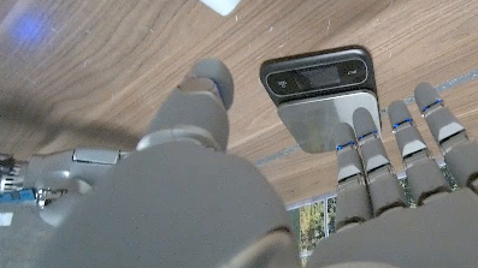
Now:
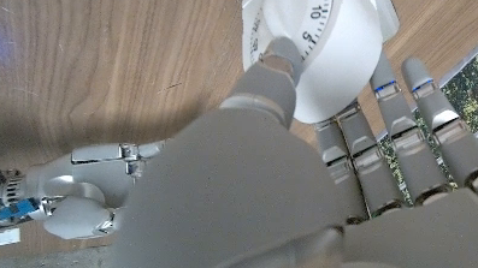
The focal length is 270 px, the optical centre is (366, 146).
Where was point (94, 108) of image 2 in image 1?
[82, 106]
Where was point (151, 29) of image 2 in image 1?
[175, 77]
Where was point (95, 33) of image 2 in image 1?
[124, 65]
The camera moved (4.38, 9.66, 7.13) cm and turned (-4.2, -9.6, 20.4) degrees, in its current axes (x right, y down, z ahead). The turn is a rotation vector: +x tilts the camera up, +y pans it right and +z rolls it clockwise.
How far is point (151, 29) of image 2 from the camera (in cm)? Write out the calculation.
Match in image 1: (175, 77)
Lens distortion: small, but non-square pixels can throw off triangulation
Depth ≈ 31.1 cm
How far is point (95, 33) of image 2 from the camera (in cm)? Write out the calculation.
Match in image 1: (124, 65)
Lens distortion: small, but non-square pixels can throw off triangulation
Depth ≈ 29.5 cm
